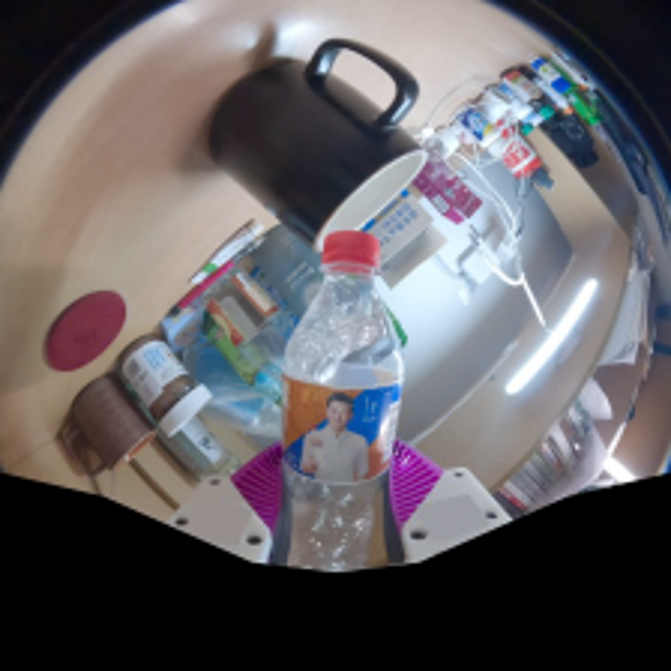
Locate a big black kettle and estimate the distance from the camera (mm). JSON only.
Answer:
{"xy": [301, 127], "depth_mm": 92}

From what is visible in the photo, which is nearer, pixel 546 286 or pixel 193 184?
pixel 193 184

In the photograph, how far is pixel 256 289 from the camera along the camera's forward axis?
0.318 meters

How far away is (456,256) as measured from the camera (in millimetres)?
609

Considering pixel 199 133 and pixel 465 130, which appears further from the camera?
pixel 465 130

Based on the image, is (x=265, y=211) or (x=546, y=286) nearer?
(x=265, y=211)

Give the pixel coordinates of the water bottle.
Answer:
[342,390]

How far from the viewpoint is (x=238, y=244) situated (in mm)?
270

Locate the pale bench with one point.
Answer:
(136, 181)

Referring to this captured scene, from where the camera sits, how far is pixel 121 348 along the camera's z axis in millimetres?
216

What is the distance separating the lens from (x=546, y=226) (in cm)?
56.7

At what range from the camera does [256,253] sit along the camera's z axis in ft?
1.053

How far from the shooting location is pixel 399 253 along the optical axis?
1.228 feet

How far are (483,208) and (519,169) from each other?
199 millimetres

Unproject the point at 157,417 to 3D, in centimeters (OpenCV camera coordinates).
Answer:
(-20.5, 9.6, 23.5)

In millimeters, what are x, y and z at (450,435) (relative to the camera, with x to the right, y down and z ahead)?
(225, 202, 456)

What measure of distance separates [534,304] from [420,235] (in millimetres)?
254

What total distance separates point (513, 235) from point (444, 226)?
0.191 metres

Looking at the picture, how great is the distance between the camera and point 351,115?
8.9 centimetres

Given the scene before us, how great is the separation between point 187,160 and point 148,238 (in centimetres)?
6.6
